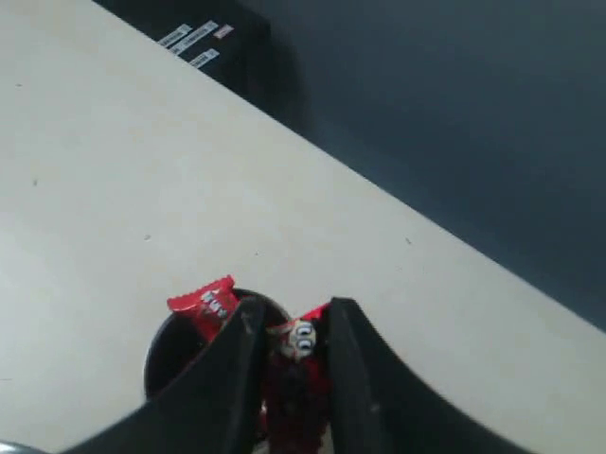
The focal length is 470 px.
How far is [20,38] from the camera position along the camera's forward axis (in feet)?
1.30

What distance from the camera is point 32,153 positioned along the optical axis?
330 mm

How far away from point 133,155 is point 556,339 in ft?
1.01

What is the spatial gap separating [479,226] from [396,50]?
295 millimetres

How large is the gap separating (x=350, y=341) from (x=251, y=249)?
0.22 metres

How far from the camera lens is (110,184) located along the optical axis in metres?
0.32

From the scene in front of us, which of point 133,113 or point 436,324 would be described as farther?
point 133,113

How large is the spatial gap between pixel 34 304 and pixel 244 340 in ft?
0.76

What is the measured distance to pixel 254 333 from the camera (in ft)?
0.30

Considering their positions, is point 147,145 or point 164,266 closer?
point 164,266

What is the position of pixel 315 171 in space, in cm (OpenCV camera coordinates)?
(1.0, -2.7, 34.7)

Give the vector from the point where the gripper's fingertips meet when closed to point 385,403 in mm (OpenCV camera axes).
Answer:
(13, -3, -50)

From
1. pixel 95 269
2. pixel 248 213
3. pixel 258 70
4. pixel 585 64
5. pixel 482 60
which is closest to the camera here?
pixel 95 269

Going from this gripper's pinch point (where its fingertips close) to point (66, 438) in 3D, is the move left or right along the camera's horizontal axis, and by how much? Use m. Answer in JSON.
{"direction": "left", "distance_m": 0.116}

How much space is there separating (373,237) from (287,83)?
56.0cm

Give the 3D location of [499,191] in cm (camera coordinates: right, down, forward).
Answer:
(27.6, -2.2, 65.5)

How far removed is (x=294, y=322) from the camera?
0.10 m

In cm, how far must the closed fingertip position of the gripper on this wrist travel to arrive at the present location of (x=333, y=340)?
2.6

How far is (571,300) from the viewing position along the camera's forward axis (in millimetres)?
687

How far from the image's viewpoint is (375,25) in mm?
630

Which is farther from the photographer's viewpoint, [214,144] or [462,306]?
[214,144]

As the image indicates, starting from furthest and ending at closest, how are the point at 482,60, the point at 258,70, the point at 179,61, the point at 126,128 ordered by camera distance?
1. the point at 258,70
2. the point at 482,60
3. the point at 179,61
4. the point at 126,128

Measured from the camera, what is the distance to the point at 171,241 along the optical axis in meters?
0.30

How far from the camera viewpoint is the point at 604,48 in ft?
1.52

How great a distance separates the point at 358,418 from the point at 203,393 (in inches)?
0.96

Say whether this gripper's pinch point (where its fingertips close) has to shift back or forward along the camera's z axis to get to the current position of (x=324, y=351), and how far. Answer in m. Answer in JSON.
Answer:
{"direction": "back", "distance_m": 0.032}

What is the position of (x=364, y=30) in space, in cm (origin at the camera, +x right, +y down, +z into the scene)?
(8.6, -24.4, 64.7)
